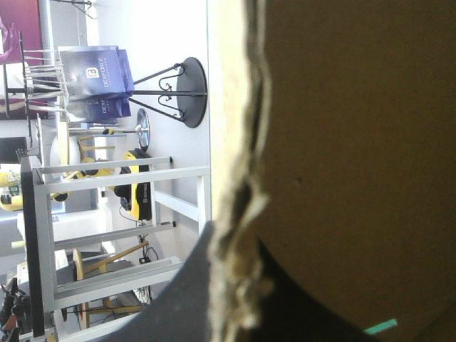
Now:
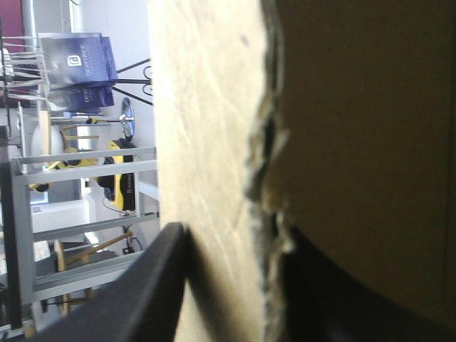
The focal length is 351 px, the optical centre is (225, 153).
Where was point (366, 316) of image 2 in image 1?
on the gripper
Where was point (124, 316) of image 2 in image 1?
on the gripper
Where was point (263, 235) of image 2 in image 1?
moved
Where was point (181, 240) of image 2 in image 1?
on the gripper
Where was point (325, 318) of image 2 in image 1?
on the gripper
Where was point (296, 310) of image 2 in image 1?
on the gripper
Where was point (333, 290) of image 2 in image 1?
on the gripper
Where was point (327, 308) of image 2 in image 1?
on the gripper
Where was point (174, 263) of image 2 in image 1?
on the gripper
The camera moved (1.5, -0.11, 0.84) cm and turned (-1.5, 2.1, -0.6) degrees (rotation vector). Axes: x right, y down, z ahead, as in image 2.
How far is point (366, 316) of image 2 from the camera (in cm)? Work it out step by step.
Match in image 1: it moves with the camera, so can't triangulate
Depth by eye ≈ 6.4 cm
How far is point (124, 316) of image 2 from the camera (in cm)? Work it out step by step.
Match in image 1: it moves with the camera, so can't triangulate
Depth by eye ≈ 6.6 cm
